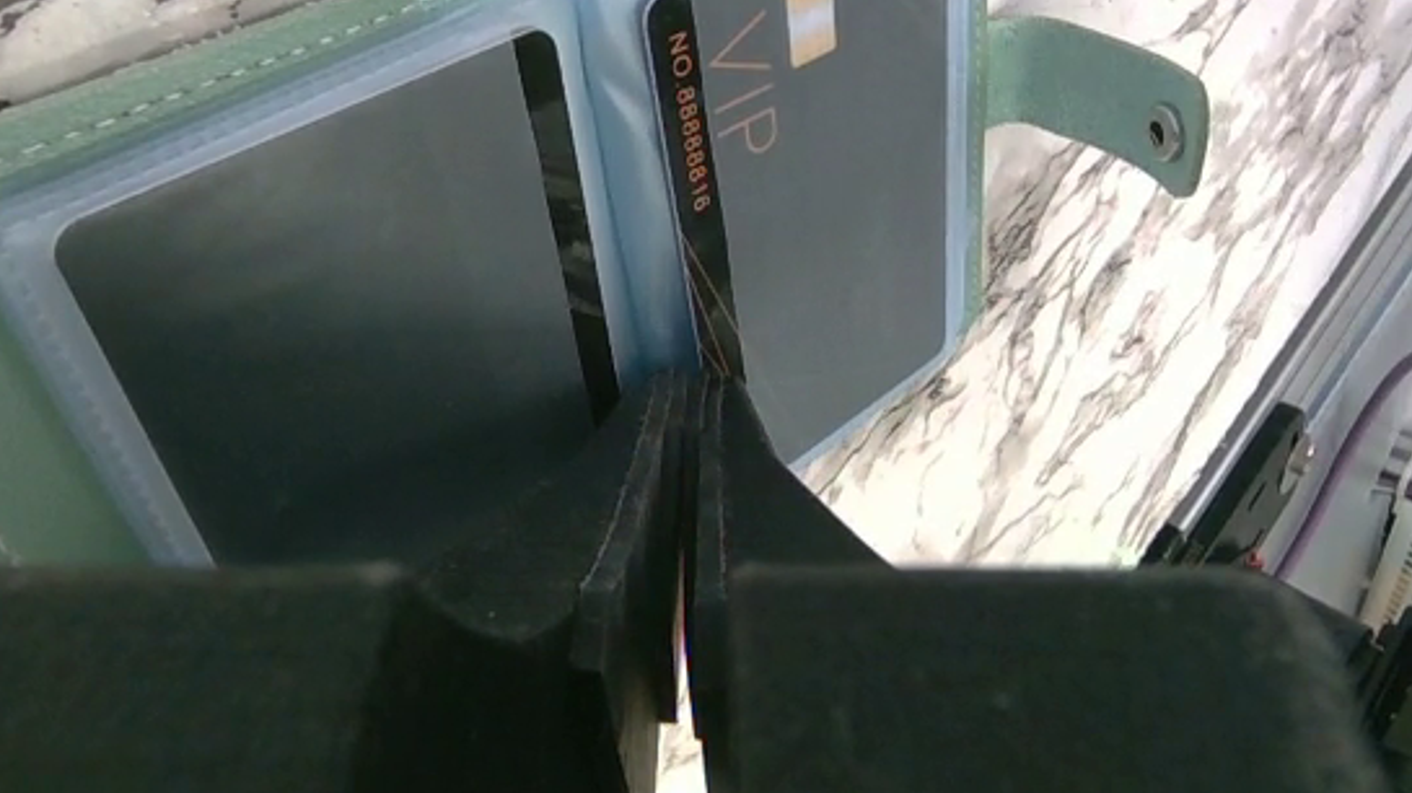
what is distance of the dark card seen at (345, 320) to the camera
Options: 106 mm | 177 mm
106 mm
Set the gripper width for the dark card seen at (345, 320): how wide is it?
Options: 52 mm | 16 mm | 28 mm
52 mm
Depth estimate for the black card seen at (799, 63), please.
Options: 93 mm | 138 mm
138 mm
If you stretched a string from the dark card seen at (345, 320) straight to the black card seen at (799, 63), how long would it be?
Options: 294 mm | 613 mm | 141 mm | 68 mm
68 mm
